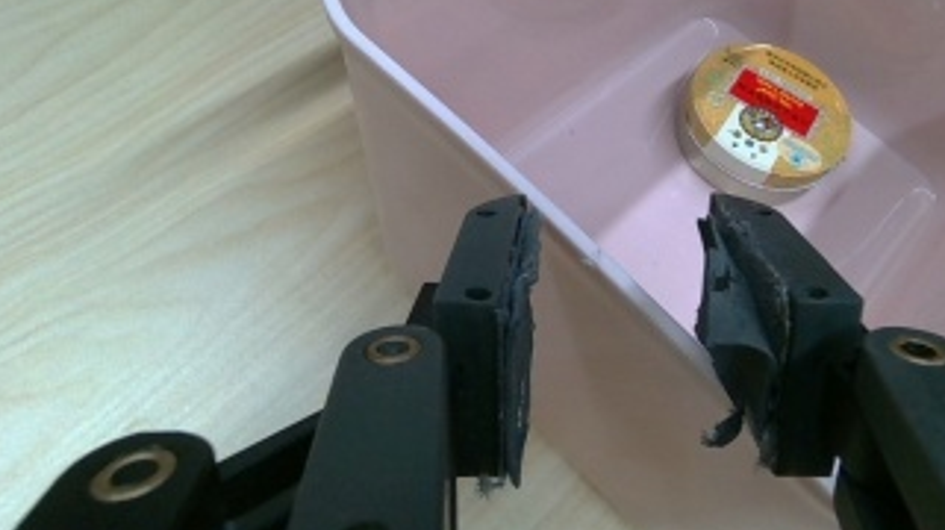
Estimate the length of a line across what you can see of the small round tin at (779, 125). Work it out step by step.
Physical size ≈ 6.9 cm
Endpoints: (687, 103), (850, 143)
Size in the image = √((850 - 687)² + (143 - 103)²) = 168 px
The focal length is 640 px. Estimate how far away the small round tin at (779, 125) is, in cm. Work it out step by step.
Depth = focal length × physical size / size in the image = 640 × 6.9 / 168 = 26.3 cm
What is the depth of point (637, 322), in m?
0.094
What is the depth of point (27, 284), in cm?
20.8
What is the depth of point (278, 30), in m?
0.275
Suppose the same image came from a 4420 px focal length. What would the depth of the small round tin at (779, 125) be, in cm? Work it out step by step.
Depth = focal length × physical size / size in the image = 4420 × 6.9 / 168 = 181.5 cm
